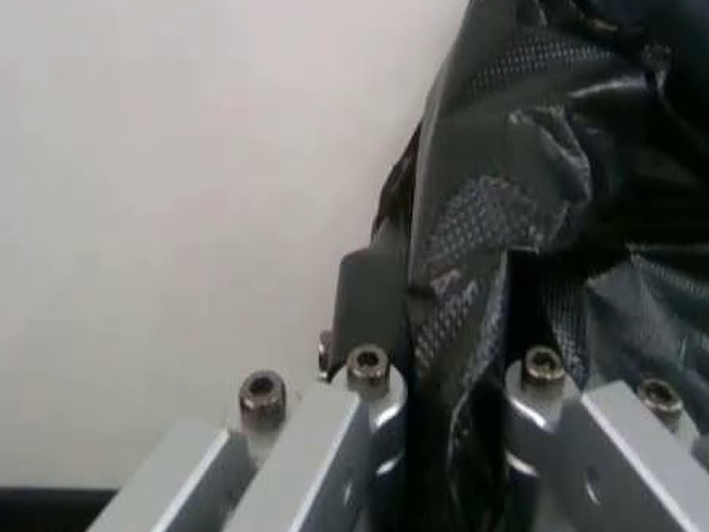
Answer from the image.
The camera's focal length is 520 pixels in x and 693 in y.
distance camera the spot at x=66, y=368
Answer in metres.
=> About 0.456 m
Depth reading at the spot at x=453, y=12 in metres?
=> About 0.371 m
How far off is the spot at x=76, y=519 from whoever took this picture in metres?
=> About 0.525 m
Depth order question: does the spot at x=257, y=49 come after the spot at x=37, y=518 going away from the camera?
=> No
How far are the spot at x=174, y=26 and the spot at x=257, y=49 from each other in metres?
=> About 0.055 m
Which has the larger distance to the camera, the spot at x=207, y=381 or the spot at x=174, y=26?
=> The spot at x=207, y=381
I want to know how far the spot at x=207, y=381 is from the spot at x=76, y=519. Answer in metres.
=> About 0.179 m
